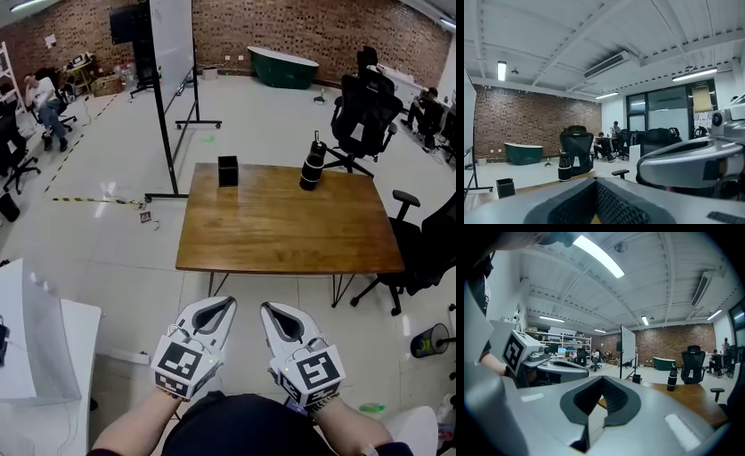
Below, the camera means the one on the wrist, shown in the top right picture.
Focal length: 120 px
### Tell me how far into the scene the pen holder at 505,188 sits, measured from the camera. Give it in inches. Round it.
19 in.

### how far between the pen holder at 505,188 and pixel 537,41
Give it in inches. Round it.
108 in.

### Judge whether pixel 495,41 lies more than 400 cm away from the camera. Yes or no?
No.

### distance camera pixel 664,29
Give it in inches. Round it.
81 in.

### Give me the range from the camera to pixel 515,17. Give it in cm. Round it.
149 cm.

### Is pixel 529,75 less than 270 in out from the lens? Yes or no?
Yes.

